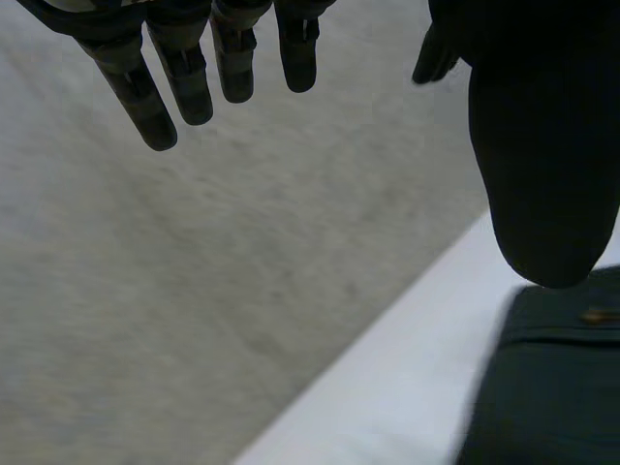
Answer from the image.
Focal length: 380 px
Distance of the surface at (406, 17) from the lens? Give it in millimetres. Roughly is fine.
Answer: 868
Distance of the surface at (599, 281) from the lens? Give it in millimetres. Roughly is fine.
Answer: 353
Distance of the surface at (238, 287) from the lens? Give it in millimetres. Roughly is fine.
Answer: 617
Distance of the surface at (388, 24) from the lens? Give it in millimetres. Roughly is fine.
Answer: 846
